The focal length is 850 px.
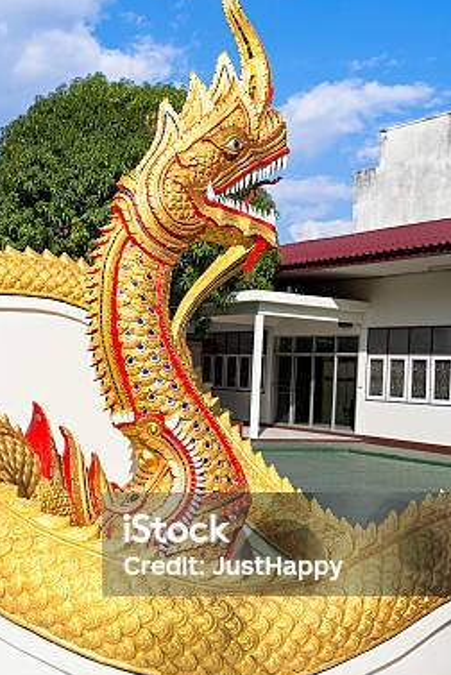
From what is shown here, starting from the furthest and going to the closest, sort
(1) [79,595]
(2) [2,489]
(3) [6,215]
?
(3) [6,215], (2) [2,489], (1) [79,595]

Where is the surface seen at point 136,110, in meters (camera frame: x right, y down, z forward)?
(-1.52, -3.88, 14.63)

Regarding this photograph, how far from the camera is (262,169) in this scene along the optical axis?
12.2 feet

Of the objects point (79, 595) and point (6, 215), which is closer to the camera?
point (79, 595)

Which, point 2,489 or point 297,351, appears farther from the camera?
point 297,351

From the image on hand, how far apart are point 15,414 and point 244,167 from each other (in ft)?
7.26

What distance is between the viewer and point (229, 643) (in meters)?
2.59

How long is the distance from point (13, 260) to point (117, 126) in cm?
963

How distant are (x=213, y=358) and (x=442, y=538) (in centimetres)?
2023

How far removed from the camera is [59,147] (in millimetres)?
13632

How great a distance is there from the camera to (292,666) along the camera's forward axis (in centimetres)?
265

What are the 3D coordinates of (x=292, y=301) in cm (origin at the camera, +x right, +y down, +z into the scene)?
(134, -72, 1728)

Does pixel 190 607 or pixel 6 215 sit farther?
pixel 6 215

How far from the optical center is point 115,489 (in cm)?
377

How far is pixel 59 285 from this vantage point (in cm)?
497

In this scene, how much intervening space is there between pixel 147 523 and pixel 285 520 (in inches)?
24.5

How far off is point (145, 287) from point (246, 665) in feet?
5.41

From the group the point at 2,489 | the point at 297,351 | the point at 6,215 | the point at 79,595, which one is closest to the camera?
the point at 79,595

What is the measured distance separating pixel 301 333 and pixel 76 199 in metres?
8.79

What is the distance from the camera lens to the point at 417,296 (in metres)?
17.3

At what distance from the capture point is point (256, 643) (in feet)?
8.58

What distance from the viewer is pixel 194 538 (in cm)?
330

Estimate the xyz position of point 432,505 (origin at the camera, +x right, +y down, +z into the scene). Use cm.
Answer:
(73, 59, 303)
